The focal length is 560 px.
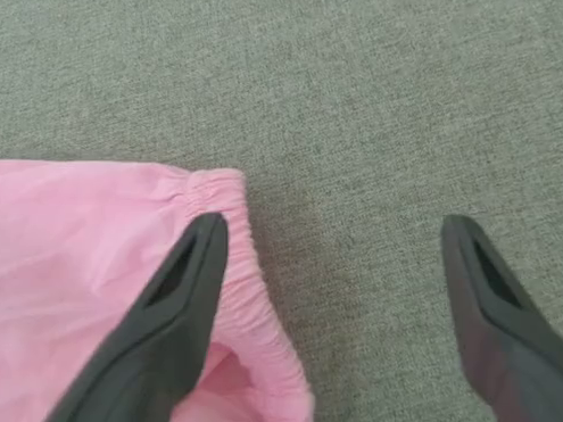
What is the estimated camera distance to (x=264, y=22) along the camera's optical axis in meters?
0.249

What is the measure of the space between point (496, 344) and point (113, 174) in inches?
6.02

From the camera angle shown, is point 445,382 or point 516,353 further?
point 445,382

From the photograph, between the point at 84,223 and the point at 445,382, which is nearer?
the point at 445,382

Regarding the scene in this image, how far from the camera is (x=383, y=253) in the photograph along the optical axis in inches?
7.38

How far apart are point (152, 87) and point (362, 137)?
9.8 centimetres

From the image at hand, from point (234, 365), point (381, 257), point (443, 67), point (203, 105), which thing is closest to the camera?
point (234, 365)

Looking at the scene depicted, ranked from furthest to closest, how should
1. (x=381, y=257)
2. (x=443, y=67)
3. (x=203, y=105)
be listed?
1. (x=203, y=105)
2. (x=443, y=67)
3. (x=381, y=257)

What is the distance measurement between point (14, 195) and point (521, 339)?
0.183 m

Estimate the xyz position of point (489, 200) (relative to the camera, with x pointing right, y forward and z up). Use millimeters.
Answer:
(71, 185, 4)

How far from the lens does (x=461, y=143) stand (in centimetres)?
19.6

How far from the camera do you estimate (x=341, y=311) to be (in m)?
0.184

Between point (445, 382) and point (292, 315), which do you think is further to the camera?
point (292, 315)

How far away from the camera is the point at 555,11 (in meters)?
0.211

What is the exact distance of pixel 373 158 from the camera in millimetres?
203

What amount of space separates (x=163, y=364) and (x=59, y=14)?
26.4cm

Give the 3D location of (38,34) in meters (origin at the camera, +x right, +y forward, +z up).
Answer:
(-0.122, 0.291, 0.089)

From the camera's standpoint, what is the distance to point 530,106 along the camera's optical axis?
195 mm

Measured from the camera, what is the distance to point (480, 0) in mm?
223

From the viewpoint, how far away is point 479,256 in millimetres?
93

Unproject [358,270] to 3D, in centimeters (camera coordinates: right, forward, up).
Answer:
(2.6, 18.8, -2.0)

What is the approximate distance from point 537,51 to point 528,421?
0.580 ft

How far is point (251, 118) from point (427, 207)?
3.15 inches
